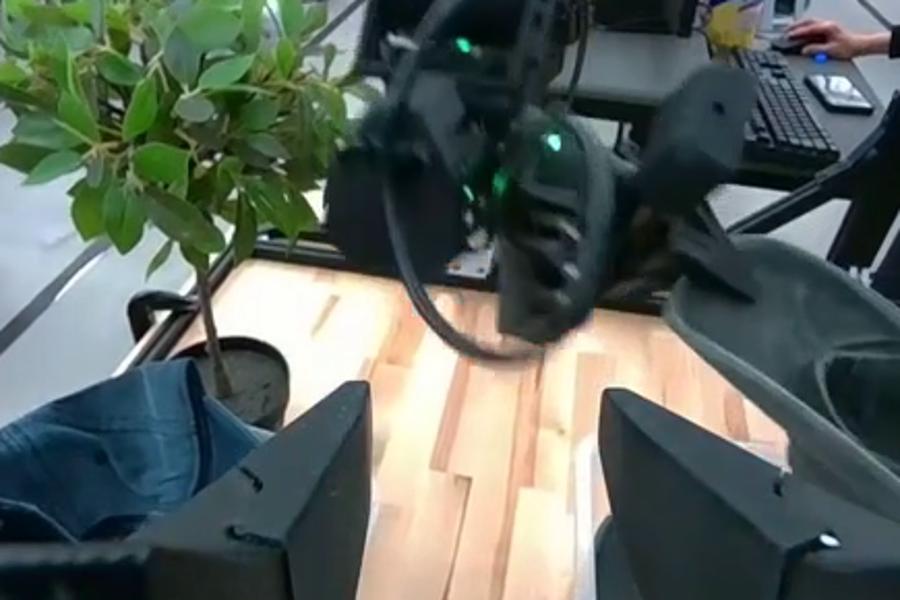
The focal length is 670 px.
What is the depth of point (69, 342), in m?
1.965
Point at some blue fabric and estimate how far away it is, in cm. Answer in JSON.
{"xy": [100, 464], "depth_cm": 47.1}
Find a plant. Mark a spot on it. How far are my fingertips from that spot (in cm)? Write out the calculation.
Where the fingertips would meet: pixel (496, 415), depth ~ 11.0 cm
Plant: pixel (154, 77), depth ~ 36.7 cm
Forward = object depth - fingertip depth = 36.7 - 11.0 = 25.7 cm
Right of the fingertips ~ -16.4 cm
Down from the fingertips ~ -14.1 cm
Distance = sqrt(forward**2 + right**2 + down**2) = sqrt(25.7**2 + (-16.4)**2 + (-14.1)**2) = 33.6 cm
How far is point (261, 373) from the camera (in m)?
0.601
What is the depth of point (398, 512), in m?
0.601
